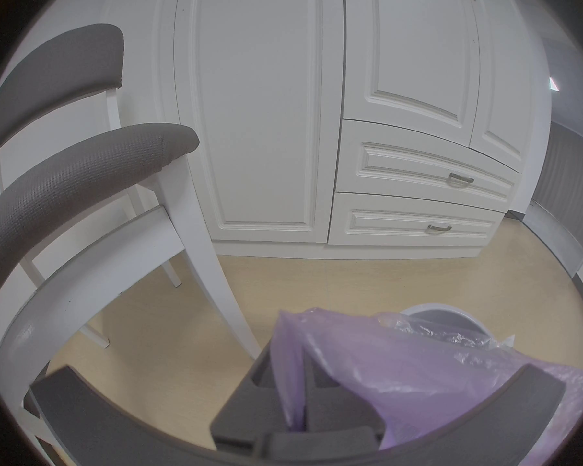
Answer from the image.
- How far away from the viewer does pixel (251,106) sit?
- Pixel (251,106) sits about 323mm away.
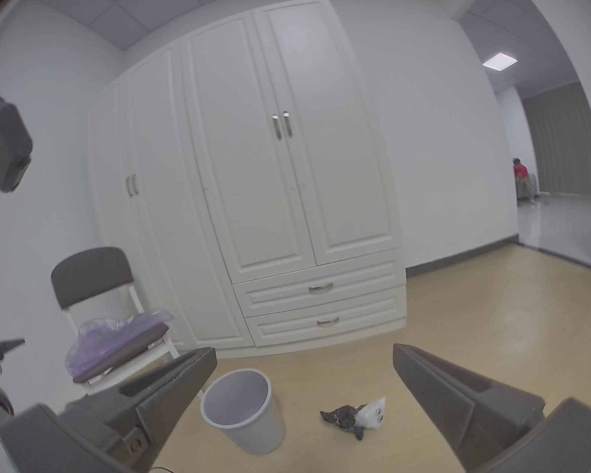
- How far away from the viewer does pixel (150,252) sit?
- Pixel (150,252) sits about 848mm away.
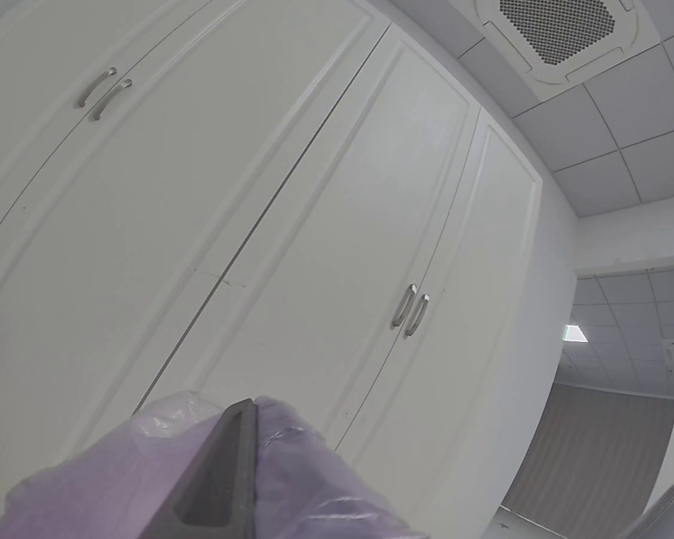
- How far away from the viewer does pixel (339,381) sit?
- Pixel (339,381) sits about 629mm away.
